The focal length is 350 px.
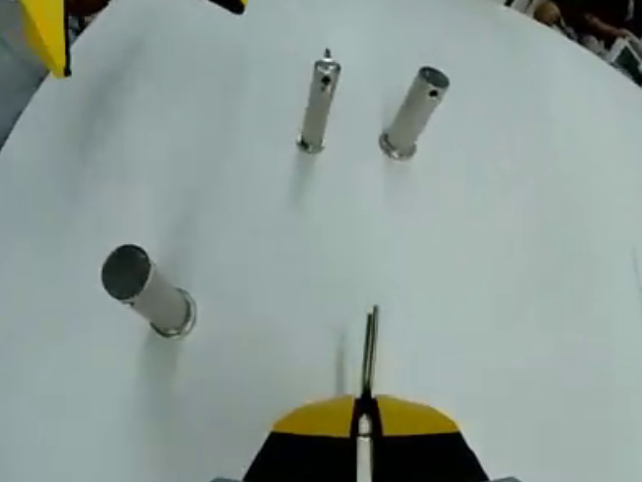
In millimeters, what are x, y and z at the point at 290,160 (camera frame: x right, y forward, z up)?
(-19, 208, 49)

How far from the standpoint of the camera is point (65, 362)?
0.138 m

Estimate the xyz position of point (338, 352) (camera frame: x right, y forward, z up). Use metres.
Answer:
(0.008, 0.166, -0.055)

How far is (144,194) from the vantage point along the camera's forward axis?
18.3 cm

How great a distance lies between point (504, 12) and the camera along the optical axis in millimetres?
397

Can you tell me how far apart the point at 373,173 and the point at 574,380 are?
7.85 inches

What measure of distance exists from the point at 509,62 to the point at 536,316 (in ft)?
0.977

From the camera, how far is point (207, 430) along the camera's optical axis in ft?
0.459

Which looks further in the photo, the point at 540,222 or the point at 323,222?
the point at 540,222

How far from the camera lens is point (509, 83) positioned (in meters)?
0.296

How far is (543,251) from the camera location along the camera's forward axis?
0.213 m

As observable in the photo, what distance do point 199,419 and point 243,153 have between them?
151 millimetres

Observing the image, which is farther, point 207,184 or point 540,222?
point 540,222

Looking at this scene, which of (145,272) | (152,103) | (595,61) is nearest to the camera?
(145,272)

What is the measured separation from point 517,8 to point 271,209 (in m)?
2.152

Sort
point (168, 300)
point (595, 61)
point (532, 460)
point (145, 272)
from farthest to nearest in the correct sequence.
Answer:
point (595, 61)
point (532, 460)
point (168, 300)
point (145, 272)

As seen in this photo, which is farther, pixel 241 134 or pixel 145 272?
pixel 241 134

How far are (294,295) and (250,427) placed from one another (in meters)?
0.070

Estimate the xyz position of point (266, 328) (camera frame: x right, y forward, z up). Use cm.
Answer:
(-2.7, 16.5, -4.3)

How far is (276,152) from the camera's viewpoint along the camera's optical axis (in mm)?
209

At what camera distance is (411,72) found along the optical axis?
0.267 metres

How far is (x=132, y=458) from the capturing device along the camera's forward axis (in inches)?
4.96

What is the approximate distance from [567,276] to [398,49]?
244 mm
